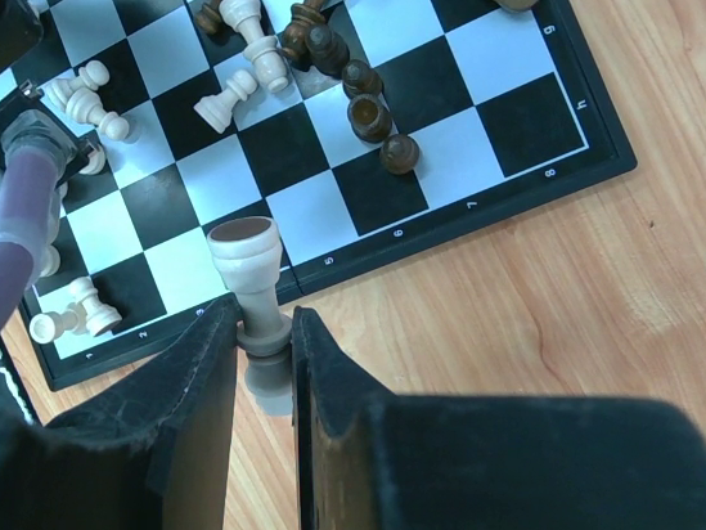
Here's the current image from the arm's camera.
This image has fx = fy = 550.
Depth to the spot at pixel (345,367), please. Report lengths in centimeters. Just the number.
9.8
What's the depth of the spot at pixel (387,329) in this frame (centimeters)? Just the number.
25.6
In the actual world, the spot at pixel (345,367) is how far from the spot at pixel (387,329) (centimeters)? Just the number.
16.0
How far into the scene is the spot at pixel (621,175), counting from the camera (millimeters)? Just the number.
239
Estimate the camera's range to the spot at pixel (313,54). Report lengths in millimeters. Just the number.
213
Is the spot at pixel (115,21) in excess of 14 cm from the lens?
Yep
